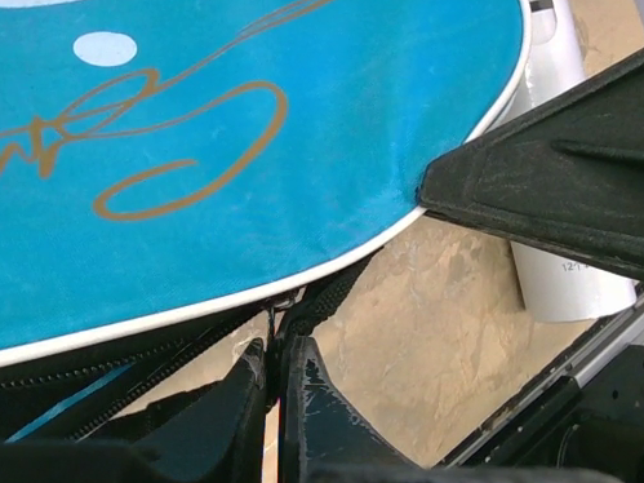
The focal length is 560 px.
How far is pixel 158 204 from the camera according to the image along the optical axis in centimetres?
15.4

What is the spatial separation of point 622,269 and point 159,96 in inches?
5.79

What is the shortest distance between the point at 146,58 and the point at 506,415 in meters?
0.307

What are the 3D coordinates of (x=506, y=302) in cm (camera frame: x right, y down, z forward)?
(12.3, 4.1, 37.0)

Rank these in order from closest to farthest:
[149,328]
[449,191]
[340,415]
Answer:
[340,415]
[149,328]
[449,191]

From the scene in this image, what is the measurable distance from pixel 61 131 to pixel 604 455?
1.125ft

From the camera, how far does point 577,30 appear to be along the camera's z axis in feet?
1.378

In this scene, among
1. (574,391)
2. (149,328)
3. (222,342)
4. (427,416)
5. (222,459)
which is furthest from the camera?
(574,391)

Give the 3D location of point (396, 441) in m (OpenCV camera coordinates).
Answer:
(0.044, 0.118, 0.325)

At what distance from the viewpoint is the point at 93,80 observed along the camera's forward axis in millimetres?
188

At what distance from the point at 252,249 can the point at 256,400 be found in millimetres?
48

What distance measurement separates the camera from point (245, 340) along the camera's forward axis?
288 mm

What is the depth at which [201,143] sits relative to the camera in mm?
168

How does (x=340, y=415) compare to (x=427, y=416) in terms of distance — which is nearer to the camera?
(x=340, y=415)

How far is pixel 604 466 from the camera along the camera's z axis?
331mm

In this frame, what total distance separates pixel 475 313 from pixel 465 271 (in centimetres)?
2.8

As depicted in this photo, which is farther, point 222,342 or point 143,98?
point 222,342

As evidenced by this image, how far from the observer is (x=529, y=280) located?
0.348m

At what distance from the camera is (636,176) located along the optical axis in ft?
0.449

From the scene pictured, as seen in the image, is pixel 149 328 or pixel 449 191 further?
pixel 449 191

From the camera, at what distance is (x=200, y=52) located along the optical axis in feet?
0.630

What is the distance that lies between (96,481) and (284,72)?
0.166m

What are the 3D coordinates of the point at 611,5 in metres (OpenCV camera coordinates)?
(0.227, -0.185, 0.440)
